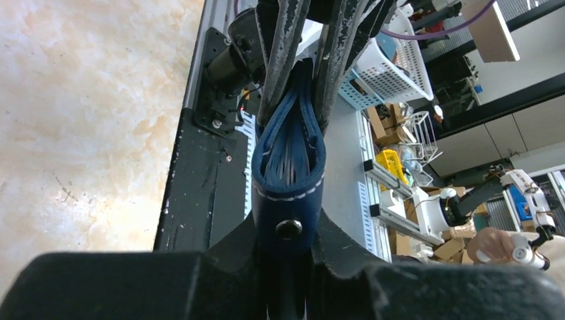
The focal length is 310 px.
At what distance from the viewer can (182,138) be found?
409 millimetres

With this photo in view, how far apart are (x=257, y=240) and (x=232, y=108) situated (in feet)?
1.36

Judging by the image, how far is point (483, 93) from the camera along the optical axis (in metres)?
4.31

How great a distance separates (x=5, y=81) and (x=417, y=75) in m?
0.87

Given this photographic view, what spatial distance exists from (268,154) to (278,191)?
0.52 inches

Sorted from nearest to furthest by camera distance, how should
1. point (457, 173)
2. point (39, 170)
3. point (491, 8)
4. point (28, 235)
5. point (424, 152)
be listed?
point (28, 235)
point (39, 170)
point (491, 8)
point (424, 152)
point (457, 173)

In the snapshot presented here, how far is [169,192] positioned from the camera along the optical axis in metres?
0.37

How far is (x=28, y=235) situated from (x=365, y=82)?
721 millimetres

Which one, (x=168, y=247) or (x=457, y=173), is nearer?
(x=168, y=247)

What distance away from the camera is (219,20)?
55.8 centimetres

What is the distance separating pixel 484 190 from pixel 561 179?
3566 mm

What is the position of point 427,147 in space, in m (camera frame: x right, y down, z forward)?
(1.616, -0.136, 3.401)

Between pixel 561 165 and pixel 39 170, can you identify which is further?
pixel 561 165

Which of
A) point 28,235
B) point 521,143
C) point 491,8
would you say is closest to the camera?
point 28,235

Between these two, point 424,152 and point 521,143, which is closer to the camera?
point 424,152

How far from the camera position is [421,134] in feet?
12.01

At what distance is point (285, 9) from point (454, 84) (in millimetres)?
5911

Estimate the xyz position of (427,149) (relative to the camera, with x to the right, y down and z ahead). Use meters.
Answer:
(1.616, -0.120, 3.402)

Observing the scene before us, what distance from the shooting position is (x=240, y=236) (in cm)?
9.4

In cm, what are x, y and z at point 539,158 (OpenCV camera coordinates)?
(329.7, -1.9, 384.6)

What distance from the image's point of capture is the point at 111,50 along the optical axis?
0.37 m

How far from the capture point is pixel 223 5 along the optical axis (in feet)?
1.91

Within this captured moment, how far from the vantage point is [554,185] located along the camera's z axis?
3.34m
